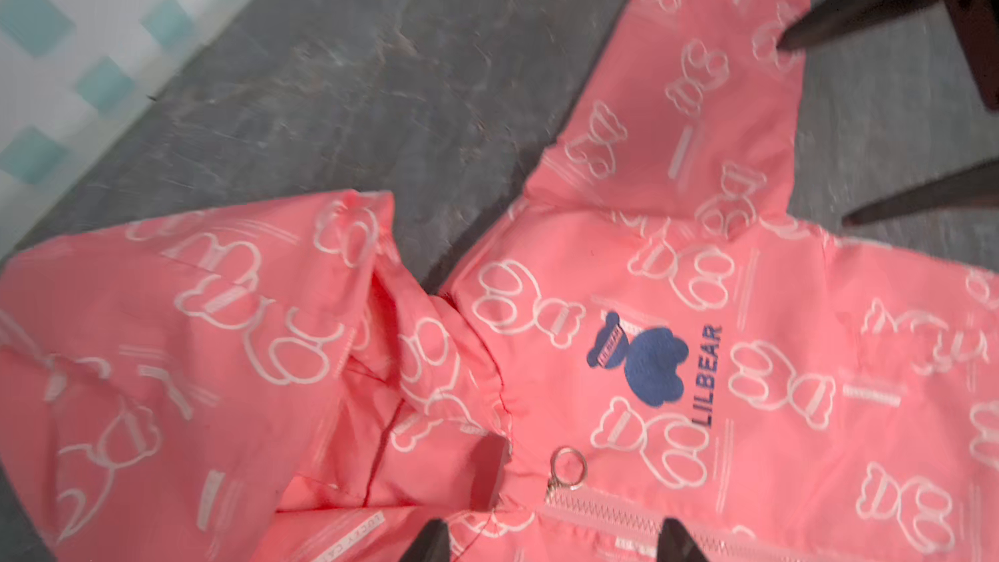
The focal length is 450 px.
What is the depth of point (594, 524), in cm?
24.7
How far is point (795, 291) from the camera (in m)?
0.297
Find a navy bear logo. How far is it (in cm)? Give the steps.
Position in the image: (653, 354)
Opposite edges: (597, 334), (679, 377)
Size in pixels = √((679 − 597)² + (377 − 334)²) = 93 px
Real size ≈ 5.7 cm
Distance from the camera = focal length × real size ÷ size in pixels = 450 × 5.7 ÷ 93 = 27.6 cm
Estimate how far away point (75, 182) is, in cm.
26.9
